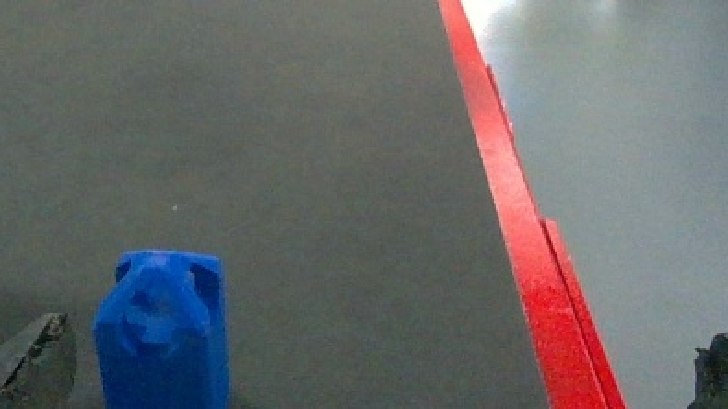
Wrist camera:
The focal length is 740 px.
How should the jaws travel relative to themselves to get to the small blue plastic block? I need it in mm.
=> 69 millimeters to the left; 152 millimeters down; 127 millimeters forward
